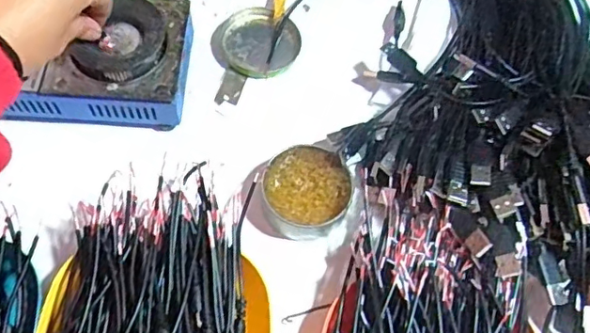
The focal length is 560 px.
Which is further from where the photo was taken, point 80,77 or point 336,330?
point 80,77

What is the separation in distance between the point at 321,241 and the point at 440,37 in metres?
0.20

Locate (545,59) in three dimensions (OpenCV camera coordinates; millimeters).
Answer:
(183, -78, 408)

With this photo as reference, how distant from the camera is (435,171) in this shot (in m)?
0.36

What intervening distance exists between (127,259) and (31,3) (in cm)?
15.2

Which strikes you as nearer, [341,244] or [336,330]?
[336,330]

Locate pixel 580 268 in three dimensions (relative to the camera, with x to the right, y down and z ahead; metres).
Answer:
(0.178, 0.064, 0.348)

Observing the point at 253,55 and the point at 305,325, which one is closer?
the point at 305,325

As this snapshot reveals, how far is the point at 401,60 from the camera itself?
0.42 meters

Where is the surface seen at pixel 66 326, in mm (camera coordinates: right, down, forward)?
(-132, 93, 322)

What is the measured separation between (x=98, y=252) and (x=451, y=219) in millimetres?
218

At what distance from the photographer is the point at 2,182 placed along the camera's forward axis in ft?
1.32

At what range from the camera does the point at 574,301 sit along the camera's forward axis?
1.150ft

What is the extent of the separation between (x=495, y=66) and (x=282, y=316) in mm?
242

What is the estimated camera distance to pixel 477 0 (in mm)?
470

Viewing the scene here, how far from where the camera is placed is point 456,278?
0.35m

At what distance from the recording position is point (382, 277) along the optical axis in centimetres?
33.9

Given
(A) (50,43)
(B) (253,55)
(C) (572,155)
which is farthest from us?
(B) (253,55)

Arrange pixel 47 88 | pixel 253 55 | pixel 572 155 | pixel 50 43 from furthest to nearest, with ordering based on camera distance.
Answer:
pixel 253 55 → pixel 47 88 → pixel 572 155 → pixel 50 43

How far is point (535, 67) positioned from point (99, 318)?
34.1cm

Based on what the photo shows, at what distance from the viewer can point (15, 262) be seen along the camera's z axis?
1.139 ft

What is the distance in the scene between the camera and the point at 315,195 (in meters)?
0.40

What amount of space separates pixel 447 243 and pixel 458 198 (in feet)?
0.10
